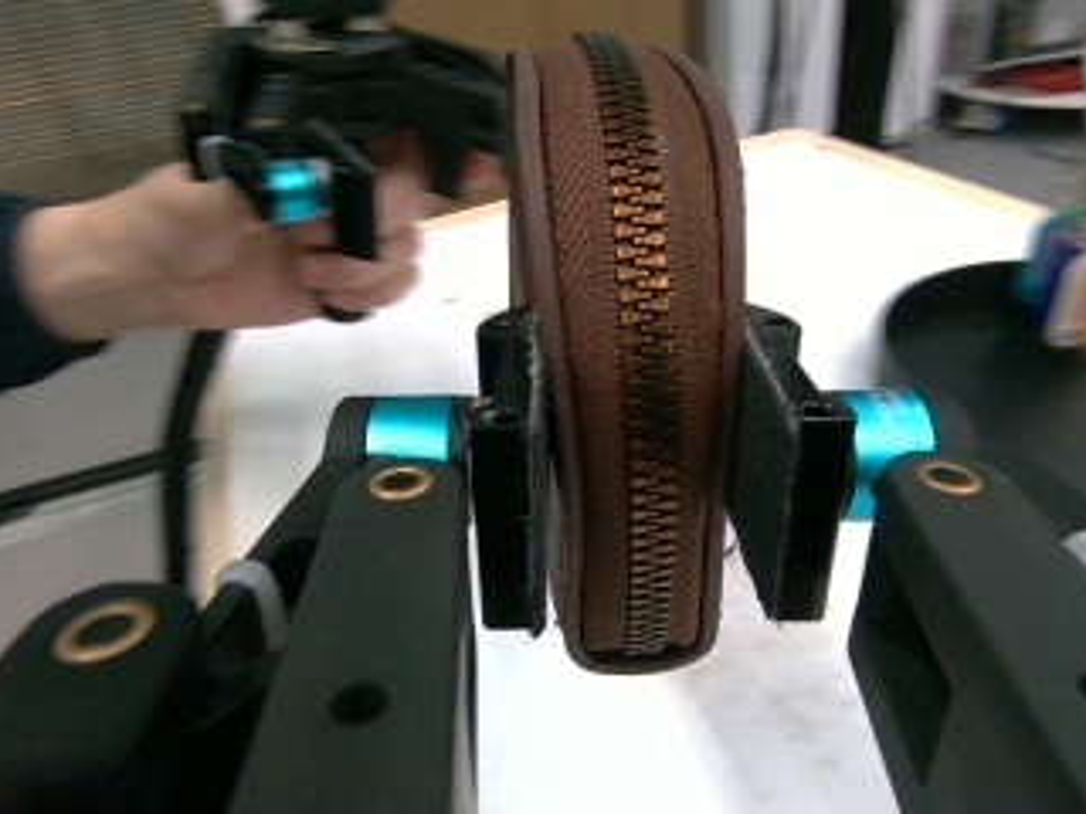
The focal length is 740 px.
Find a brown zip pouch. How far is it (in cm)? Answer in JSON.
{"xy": [626, 171], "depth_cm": 9.2}
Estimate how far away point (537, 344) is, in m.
0.10
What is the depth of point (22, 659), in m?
0.05
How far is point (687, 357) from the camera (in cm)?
9.4
